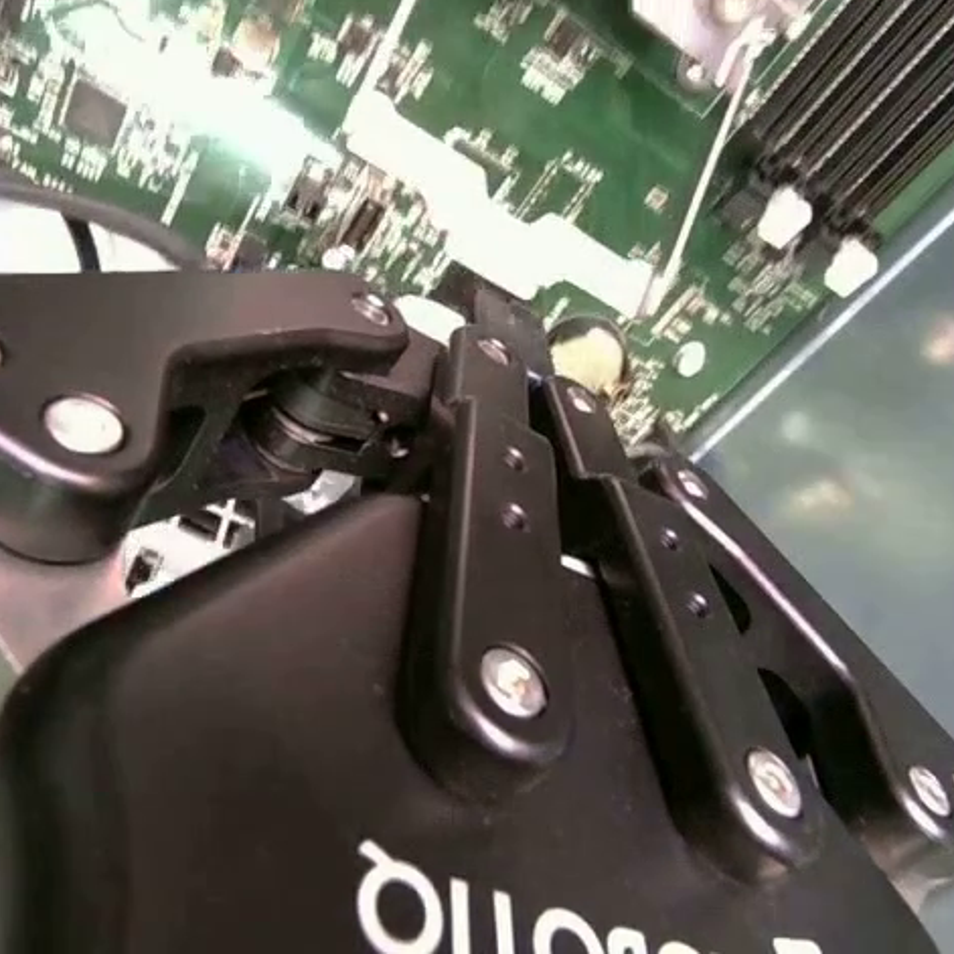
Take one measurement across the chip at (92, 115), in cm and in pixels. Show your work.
Real span ≈ 1.1 cm
Edge pixels: (81, 137), (104, 92)
Span in the image = √((104 - 81)² + (137 - 92)²) = 51 px
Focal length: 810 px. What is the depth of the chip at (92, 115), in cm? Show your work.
Distance from the camera = focal length × real span / span in the image = 810 × 1.1 / 51 = 17.5 cm
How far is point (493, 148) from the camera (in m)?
0.171
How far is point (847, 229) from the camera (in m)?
0.170
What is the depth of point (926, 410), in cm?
18.0
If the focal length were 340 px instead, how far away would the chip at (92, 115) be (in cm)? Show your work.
Distance from the camera = focal length × real span / span in the image = 340 × 1.1 / 51 = 7.3 cm
